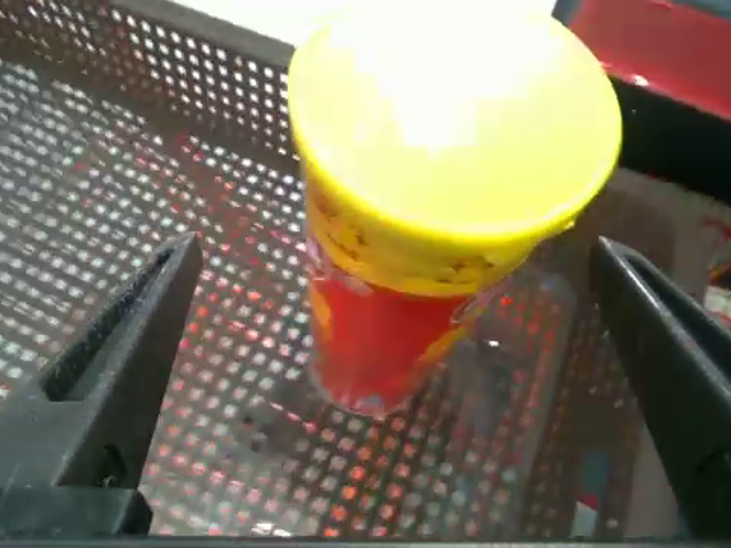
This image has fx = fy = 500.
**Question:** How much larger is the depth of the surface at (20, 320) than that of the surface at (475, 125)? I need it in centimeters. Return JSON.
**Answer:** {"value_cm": 18.0}

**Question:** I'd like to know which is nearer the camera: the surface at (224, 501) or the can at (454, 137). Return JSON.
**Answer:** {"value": "can at (454, 137)"}

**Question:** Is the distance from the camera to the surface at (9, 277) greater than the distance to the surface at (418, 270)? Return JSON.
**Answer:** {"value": true}

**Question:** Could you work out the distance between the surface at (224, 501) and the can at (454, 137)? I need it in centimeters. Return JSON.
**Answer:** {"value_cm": 22.3}

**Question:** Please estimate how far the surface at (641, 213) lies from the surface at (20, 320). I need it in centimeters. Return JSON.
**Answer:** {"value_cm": 34.3}

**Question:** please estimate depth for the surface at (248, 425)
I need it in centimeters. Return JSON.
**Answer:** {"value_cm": 26.3}

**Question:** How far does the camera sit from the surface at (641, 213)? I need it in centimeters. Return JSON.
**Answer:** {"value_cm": 25.9}

